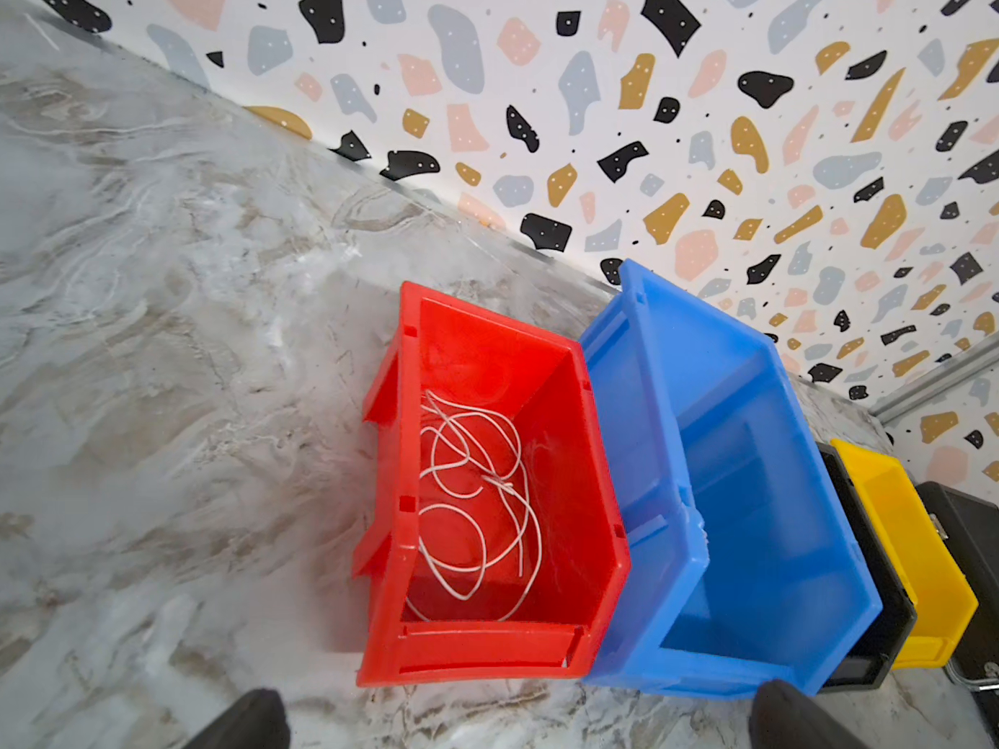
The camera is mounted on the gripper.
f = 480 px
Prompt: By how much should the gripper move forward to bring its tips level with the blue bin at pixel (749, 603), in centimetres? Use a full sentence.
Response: Along where the gripper points, the separation between its tips and the blue bin at pixel (749, 603) is 18.7 cm.

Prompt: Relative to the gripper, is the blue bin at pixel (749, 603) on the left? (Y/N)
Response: N

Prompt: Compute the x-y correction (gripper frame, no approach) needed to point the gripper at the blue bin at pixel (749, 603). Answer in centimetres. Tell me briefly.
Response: The gripper should go 16.1 cm right and 16.2 cm down.

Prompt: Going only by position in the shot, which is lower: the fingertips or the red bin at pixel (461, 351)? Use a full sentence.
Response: In the shot, the fingertips appear lower than the red bin at pixel (461, 351).

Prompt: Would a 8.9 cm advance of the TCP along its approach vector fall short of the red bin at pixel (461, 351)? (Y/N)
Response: Y

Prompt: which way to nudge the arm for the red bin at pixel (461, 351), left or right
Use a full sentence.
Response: Measured against the claw, the red bin at pixel (461, 351) lies left.

